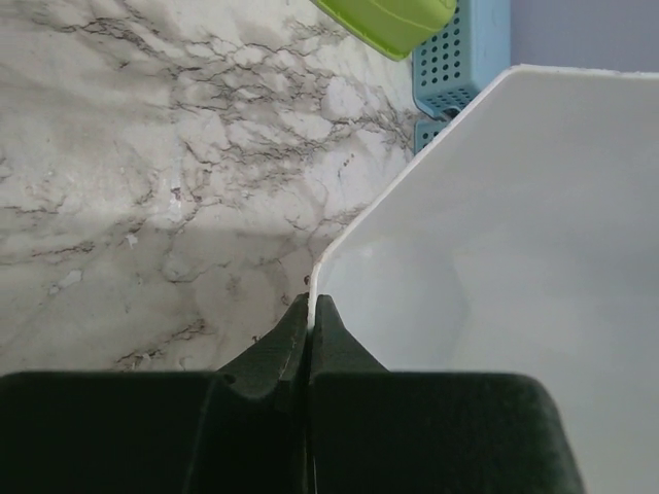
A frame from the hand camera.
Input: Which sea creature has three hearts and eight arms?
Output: an octopus
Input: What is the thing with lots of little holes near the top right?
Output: a blue plastic basket
Input: How far away does the white container located at (x=515, y=258) sit from the point where this was shot?
Output: 20.9 cm
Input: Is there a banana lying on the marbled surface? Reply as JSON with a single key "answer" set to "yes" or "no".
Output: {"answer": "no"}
Input: How far is it from the green tub located at (x=396, y=21) over to point (x=62, y=318)?
Output: 44.3 cm
Input: From where this photo was taken, how far away is the green tub located at (x=396, y=21)?
Output: 45.8 cm
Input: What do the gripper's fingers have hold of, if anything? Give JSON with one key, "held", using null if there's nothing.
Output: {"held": "rim of a white dish"}
